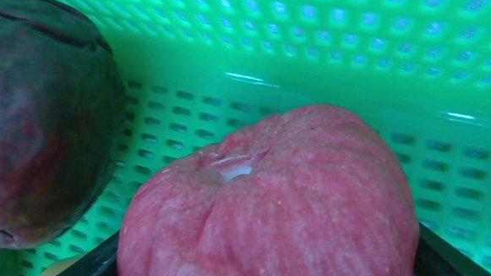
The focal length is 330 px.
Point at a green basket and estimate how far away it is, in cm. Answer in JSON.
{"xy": [240, 12], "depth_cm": 9.2}
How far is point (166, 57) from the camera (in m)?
0.13
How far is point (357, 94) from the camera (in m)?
0.12
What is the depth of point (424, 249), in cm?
6.8
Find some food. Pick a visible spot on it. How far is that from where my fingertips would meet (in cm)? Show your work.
Where the fingertips would meet: at (273, 227), depth ≈ 9.5 cm
Food: at (59, 88), depth ≈ 8.7 cm
Ahead = object depth − fingertip depth = 8.7 − 9.5 = -0.8 cm
Right of the fingertips ≈ -5.7 cm
Down from the fingertips ≈ -3.9 cm
Total distance = √(ahead² + right² + down²) = √((-0.8)² + (-5.7)² + (-3.9)²) = 7.0 cm
